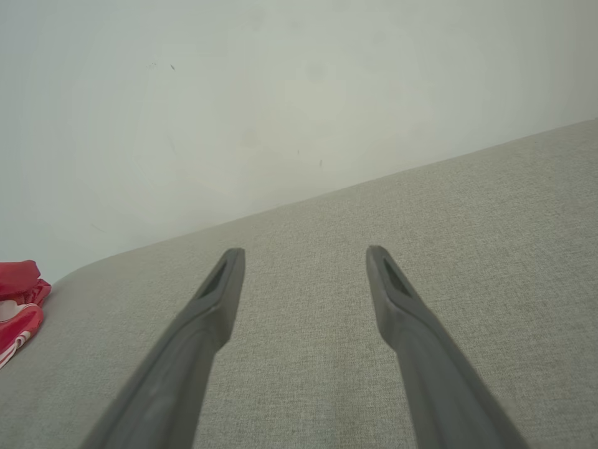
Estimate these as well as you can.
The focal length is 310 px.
From the viewpoint of this photo, the surface at (533, 189) is 10.9 inches away.
From the viewpoint of this photo, the surface at (382, 222) is 12.7 inches away.
From the viewpoint of this photo, the surface at (335, 184) is 24.7 inches away.
From the viewpoint of this photo, the surface at (429, 123) is 21.4 inches away.
From the viewpoint of this photo, the surface at (586, 201) is 9.3 inches away.
